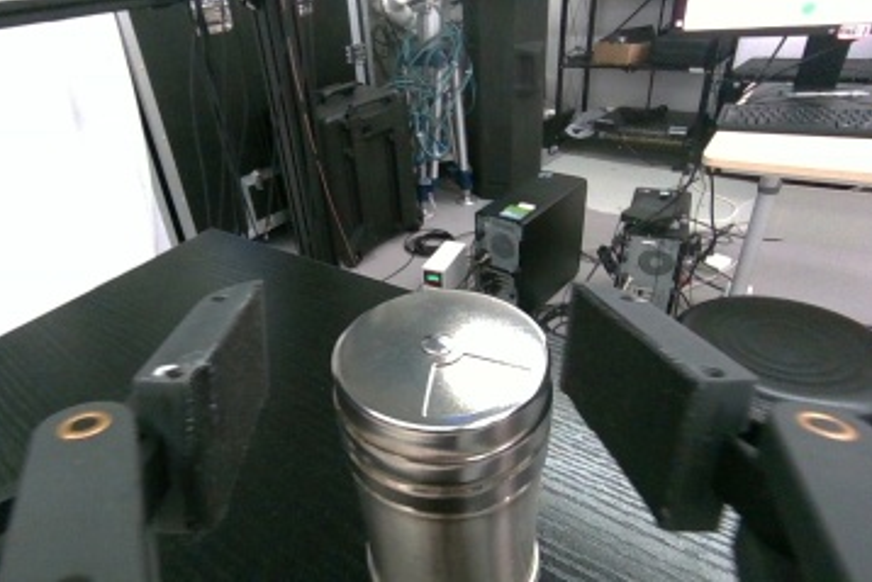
Seen from the camera, of the black computer tower at (532, 227) and the ridged lid at (442, 446) the further one is the black computer tower.
The real-world width of the ridged lid at (442, 446) is close to 0.038m.
From where the picture was taken, the low black slatted shelf at (8, 400) is about 0.227m away.
